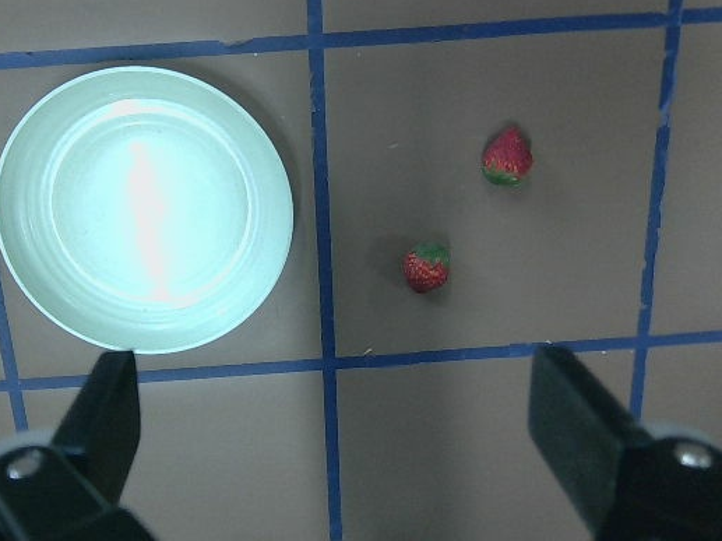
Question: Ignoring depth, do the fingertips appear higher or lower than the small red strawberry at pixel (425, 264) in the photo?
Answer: Lower

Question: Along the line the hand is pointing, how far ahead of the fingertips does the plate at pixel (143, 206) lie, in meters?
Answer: 0.290 meters

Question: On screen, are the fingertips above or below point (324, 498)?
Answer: Above

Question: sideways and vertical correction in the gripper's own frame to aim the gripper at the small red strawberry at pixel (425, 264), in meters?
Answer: Right 0.077 meters, down 0.063 meters

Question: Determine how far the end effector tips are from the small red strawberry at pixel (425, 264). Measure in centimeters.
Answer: 30.2 centimeters

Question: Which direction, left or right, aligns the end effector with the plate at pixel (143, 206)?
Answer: Left

